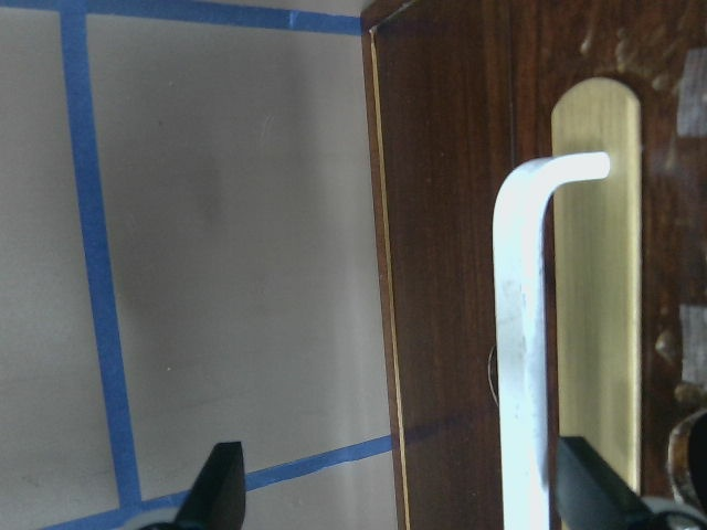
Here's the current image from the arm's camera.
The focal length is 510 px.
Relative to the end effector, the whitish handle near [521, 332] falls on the right.
